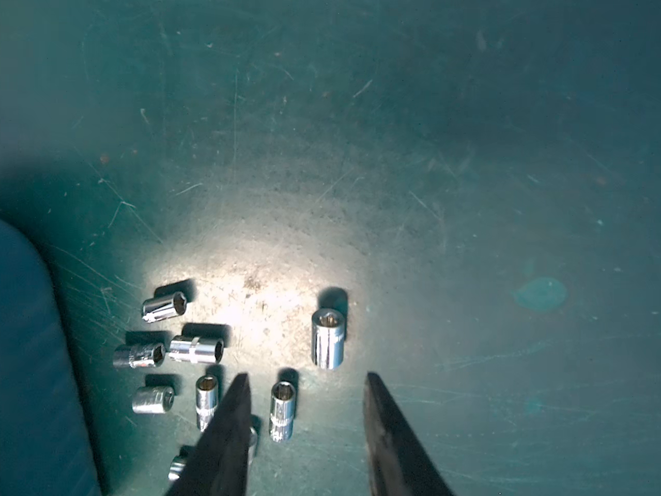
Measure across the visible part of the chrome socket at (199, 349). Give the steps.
Actual span ≈ 2.9 cm
Edge pixels: (168, 347), (222, 352)
Apparent span = sqrt((222 - 168)^2 + (352 - 347)^2) = 54 px
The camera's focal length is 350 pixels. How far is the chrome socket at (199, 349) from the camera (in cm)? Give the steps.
Distance from the camera = focal length * actual span / apparent span = 350 * 2.9 / 54 = 18.8 cm
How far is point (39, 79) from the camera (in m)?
0.17
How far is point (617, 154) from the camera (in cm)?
13.2
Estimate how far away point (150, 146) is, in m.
0.17
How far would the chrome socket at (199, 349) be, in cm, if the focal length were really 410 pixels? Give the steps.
Distance from the camera = focal length * actual span / apparent span = 410 * 2.9 / 54 = 22.0 cm
